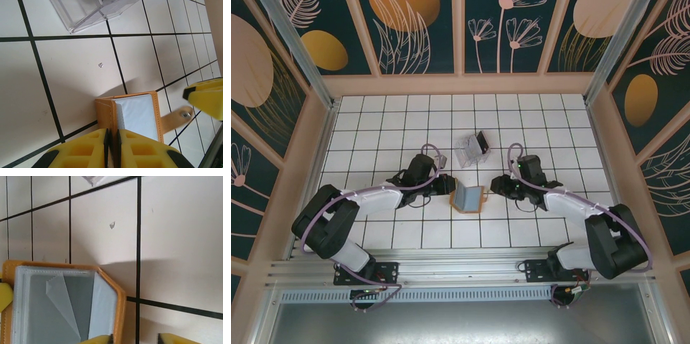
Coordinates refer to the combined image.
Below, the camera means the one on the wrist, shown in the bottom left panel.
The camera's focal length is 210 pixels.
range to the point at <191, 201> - 13.2cm
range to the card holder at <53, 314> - 18.6cm
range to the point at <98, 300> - 18.4cm
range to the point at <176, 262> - 14.0cm
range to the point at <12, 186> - 36.4cm
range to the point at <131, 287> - 17.1cm
